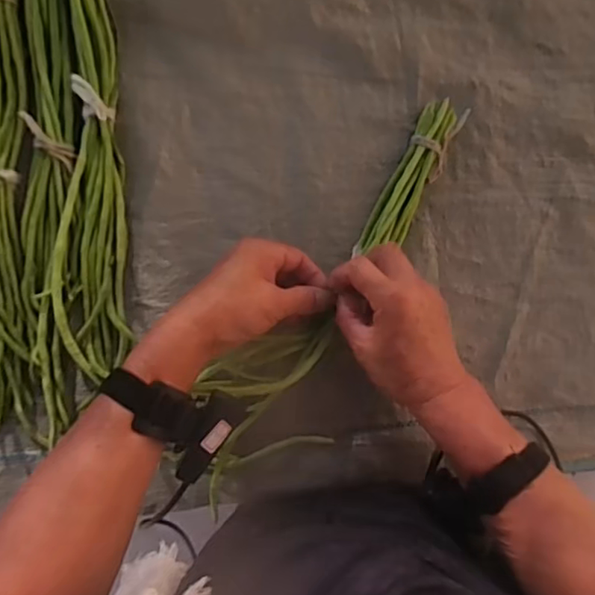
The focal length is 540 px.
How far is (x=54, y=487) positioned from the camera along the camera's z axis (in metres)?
0.366

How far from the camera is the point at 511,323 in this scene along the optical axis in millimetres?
531

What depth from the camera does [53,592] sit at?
0.342 metres

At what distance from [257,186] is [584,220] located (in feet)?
1.104

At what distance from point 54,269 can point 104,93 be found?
0.582 feet

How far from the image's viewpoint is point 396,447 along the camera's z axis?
523 millimetres

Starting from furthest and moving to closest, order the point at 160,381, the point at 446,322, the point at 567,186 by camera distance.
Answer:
the point at 567,186
the point at 446,322
the point at 160,381

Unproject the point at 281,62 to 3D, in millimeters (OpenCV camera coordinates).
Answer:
(-15, -245, 562)

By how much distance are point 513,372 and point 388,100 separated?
0.310 meters

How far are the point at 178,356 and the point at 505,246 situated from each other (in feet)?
1.102

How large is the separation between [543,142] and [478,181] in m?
0.082

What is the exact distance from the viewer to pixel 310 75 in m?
0.563

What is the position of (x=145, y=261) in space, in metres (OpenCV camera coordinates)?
(-0.146, -0.036, 0.554)

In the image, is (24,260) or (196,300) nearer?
(196,300)

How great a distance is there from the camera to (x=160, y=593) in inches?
11.70

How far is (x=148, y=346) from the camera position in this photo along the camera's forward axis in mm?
415

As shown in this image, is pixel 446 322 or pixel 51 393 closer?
pixel 446 322

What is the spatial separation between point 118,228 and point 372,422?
0.312 meters

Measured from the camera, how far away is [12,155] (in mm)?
554

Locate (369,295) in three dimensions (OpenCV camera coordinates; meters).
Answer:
(0.060, -0.002, 0.439)

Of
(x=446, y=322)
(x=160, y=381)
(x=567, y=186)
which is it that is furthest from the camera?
(x=567, y=186)

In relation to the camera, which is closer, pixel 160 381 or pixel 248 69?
pixel 160 381

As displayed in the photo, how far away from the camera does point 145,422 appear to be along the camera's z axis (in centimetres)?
39.9
